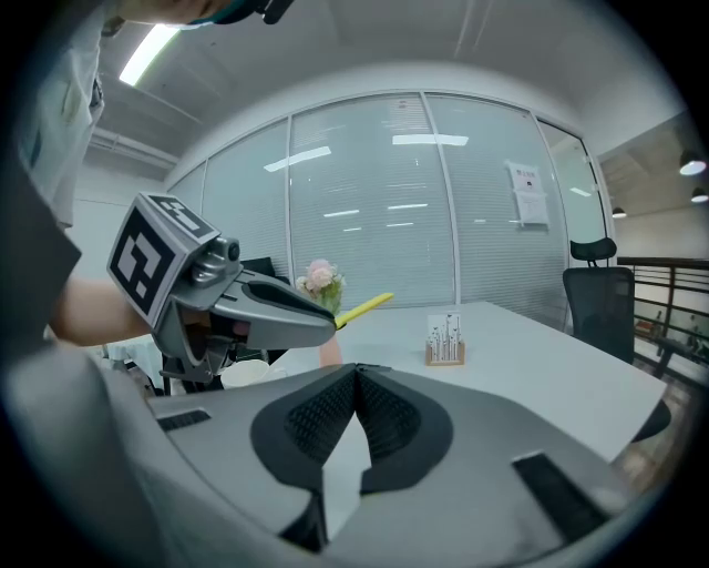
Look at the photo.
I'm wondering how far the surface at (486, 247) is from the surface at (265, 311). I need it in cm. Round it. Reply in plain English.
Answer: It comes to 124 cm.
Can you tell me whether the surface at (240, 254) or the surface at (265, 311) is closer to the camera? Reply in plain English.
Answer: The surface at (265, 311) is closest.
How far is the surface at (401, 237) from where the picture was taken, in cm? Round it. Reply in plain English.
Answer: Estimated at 100 cm.
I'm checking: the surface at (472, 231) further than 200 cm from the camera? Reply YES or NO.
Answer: NO
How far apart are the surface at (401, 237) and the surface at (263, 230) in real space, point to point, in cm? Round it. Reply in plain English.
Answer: They're about 102 cm apart.
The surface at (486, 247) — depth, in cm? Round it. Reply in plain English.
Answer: 91 cm or so.
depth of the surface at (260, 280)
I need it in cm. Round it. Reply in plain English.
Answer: Looks like 16 cm.
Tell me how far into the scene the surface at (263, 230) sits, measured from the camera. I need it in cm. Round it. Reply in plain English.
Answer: It's roughly 117 cm from the lens.
